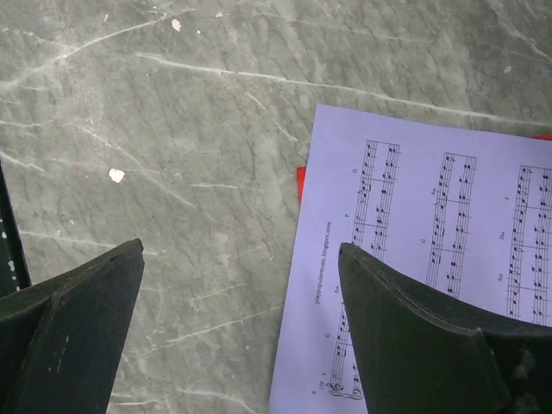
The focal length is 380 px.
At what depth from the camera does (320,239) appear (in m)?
0.251

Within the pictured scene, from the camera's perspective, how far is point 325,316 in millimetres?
251

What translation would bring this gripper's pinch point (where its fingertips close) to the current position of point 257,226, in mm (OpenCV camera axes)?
(2, -5, 102)

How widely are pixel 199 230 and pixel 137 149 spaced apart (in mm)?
67

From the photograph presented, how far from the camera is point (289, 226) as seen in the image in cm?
25.2

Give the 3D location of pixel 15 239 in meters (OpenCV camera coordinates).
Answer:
(-0.172, 0.021, 0.236)

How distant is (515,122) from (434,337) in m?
0.248

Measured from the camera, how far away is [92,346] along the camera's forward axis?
0.336ft

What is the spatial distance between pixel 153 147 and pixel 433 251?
197 millimetres

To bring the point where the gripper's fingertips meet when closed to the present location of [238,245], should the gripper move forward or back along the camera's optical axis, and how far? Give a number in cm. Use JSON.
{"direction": "forward", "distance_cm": 10.1}

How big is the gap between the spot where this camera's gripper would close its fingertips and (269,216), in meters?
0.103

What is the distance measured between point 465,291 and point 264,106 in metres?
0.179

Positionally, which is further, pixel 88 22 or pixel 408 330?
pixel 88 22

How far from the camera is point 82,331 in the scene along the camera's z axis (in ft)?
0.315

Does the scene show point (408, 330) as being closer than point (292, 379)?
Yes

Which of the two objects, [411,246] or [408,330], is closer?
[408,330]

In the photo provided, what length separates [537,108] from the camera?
0.870 ft

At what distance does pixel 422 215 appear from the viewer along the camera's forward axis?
0.254 metres

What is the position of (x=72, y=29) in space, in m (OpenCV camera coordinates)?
(-0.134, -0.116, 0.235)

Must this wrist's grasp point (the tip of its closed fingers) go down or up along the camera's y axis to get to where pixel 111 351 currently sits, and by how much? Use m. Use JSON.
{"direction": "down", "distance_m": 0.028}

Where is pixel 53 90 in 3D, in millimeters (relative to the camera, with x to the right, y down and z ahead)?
(-146, -76, 235)

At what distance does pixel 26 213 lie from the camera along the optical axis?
9.29 inches

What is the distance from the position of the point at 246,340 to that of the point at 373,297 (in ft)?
0.540

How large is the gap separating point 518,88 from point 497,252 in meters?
0.113

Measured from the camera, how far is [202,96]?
0.802 ft
